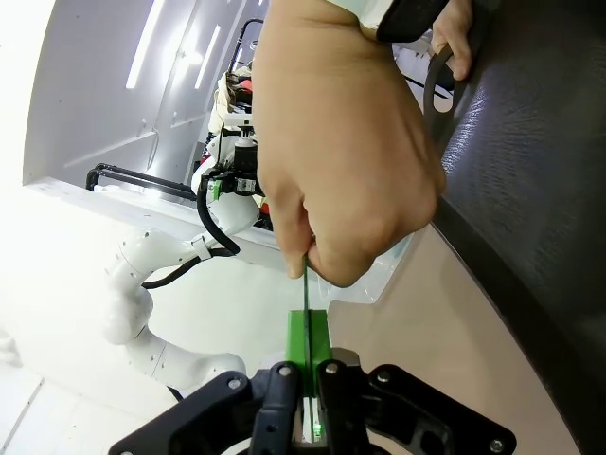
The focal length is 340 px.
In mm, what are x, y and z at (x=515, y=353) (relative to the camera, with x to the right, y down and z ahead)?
(208, 116, 276)

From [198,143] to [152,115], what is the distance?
8.424 feet

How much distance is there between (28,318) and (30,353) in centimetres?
43.4

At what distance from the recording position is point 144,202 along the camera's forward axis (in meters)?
2.02

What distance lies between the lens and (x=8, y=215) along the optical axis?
1.65 meters

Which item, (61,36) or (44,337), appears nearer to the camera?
(61,36)

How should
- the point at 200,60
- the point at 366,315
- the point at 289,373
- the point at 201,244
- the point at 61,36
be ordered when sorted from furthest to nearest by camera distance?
the point at 200,60 > the point at 61,36 > the point at 201,244 > the point at 366,315 > the point at 289,373

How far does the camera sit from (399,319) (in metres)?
0.53

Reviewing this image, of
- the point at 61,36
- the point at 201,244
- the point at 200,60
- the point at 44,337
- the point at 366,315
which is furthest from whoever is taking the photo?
the point at 200,60

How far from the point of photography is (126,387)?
2223mm

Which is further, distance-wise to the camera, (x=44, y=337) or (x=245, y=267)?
(x=44, y=337)

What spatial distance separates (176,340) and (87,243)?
83.3cm

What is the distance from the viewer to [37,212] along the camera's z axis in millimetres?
1656

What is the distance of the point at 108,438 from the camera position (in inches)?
82.99

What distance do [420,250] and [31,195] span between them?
85.32 inches

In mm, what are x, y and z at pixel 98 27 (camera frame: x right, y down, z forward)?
(-1422, -1437, 1734)

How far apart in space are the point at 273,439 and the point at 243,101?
1.76 m

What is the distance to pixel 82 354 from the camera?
2.09 metres

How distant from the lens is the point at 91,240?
5.716 feet

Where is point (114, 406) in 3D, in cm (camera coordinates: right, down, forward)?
(-161.2, 145.4, 233.0)

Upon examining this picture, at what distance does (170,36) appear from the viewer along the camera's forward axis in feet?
10.05

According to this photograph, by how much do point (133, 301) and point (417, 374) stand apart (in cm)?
62.5

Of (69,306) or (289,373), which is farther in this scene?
(69,306)
